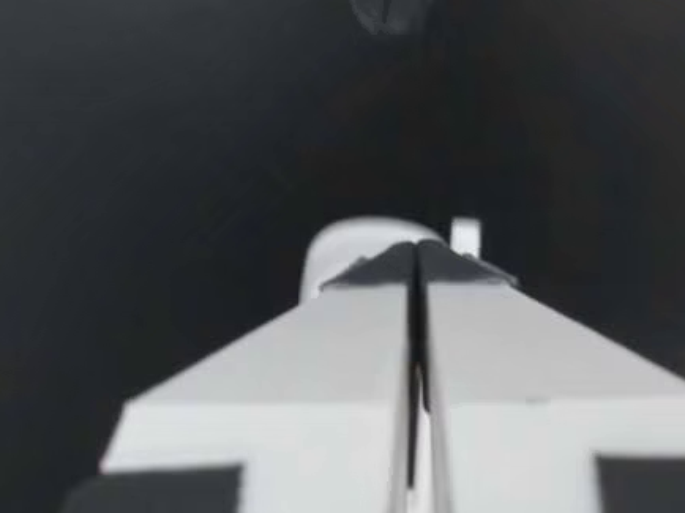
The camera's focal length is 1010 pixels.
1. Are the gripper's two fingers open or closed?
Closed, or very nearly so
2. Estimate the true distance between the point at (354,242) and the surface at (450,218).
4.5 cm
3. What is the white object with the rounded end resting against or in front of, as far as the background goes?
The rounded white object appears against a dark, nearly black surface.
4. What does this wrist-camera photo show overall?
A white gripper with dark grey tips reaches up from the bottom of the view over a very dark surface. Just beyond the tips is a partly hidden white object with a rounded end, with a small white upright piece to its right. A faint greyish shape is visible at the top edge.
